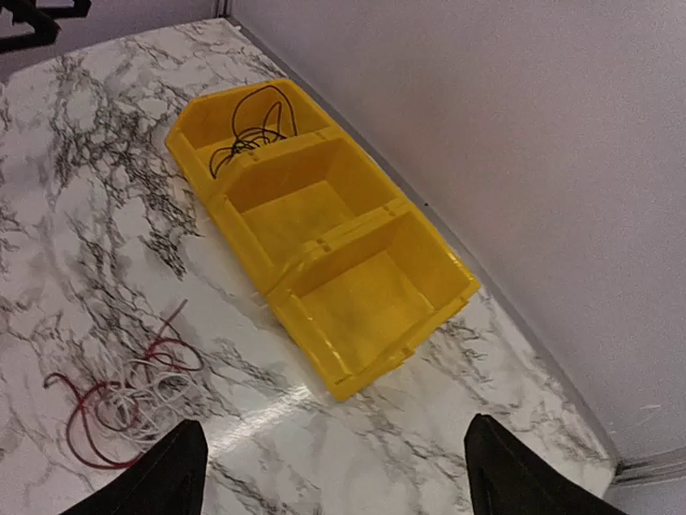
(1) Along the direction of approach, how far does the yellow plastic three-compartment bin seen at (339, 289) lie ahead of the tips, in inches? No need to be exact.
Solution: About 11 inches, forward only.
